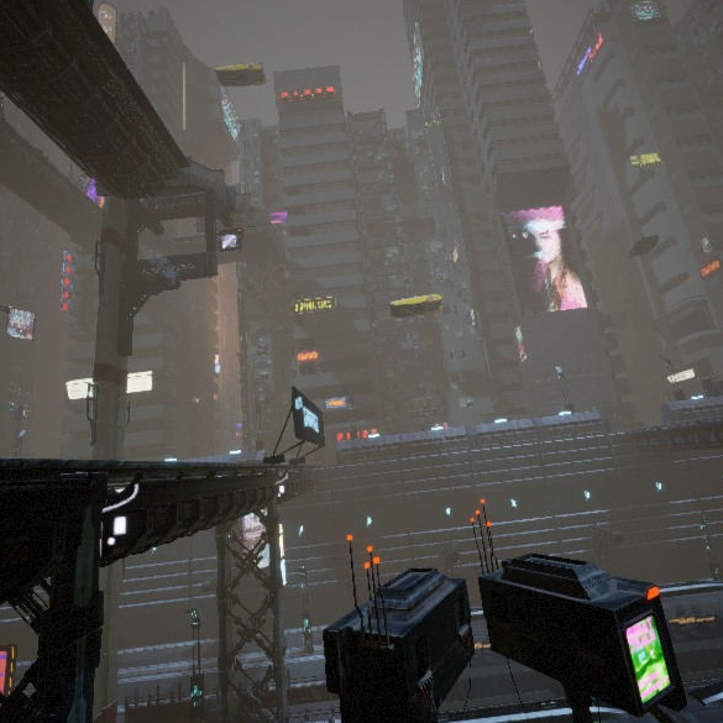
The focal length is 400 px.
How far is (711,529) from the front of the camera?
3066cm

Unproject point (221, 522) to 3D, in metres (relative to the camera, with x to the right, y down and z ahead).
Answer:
(-4.92, 5.71, 14.04)

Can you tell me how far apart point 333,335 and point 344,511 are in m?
21.3

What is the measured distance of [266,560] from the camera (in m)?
32.1

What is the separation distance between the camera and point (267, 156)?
189ft

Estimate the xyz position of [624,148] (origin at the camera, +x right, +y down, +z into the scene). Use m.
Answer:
(44.55, -35.80, 66.15)

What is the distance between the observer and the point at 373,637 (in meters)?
5.33

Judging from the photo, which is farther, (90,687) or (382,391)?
(382,391)

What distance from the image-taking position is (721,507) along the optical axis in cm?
3120

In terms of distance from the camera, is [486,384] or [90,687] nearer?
[90,687]

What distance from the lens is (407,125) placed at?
58.4 meters

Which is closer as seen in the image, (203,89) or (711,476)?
(711,476)

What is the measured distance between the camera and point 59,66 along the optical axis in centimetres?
1634

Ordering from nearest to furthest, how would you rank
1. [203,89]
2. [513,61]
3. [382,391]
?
[382,391]
[513,61]
[203,89]

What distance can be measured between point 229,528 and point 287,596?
15.1 m

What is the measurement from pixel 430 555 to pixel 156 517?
27.2 m

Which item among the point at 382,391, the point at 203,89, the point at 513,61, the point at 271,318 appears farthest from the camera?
the point at 203,89

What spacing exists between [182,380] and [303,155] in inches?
1349

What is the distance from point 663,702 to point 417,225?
5527cm

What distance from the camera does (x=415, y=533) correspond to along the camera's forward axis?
31.9 metres

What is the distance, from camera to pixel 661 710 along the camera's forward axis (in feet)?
31.4

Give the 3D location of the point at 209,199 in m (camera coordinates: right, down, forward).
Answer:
(-10.32, -11.02, 27.67)

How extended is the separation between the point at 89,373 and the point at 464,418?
45.8 metres
